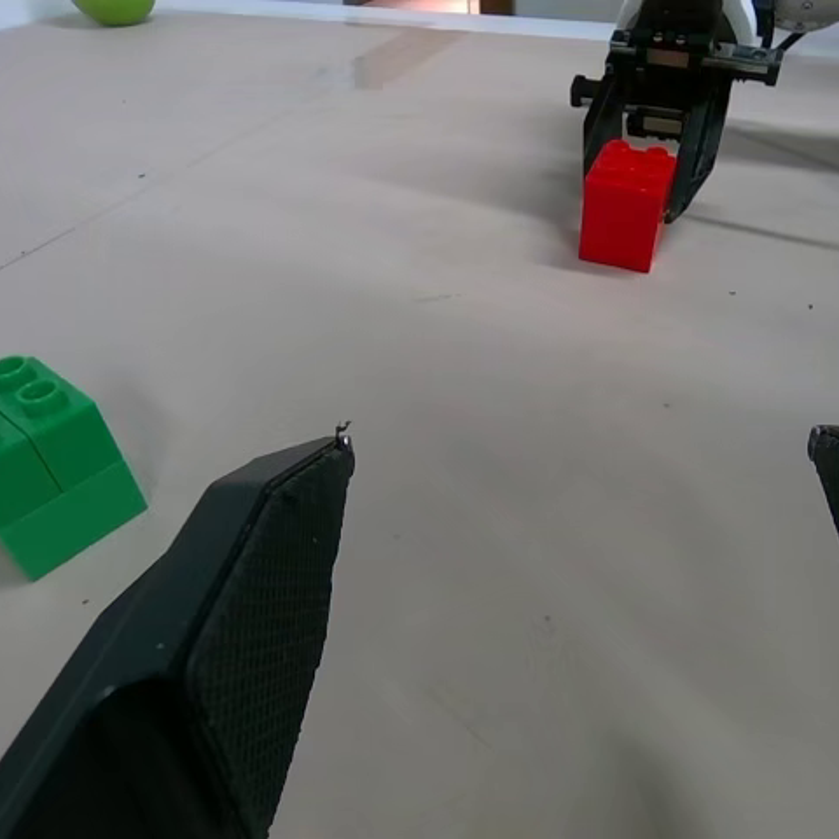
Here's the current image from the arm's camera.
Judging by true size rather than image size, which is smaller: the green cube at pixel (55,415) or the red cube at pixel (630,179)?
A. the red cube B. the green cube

B

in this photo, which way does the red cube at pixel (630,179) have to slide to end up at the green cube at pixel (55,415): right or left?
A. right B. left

B

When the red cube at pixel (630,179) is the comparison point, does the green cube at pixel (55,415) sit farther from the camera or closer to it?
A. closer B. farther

A

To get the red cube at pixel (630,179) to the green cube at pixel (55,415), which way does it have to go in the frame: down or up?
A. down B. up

A

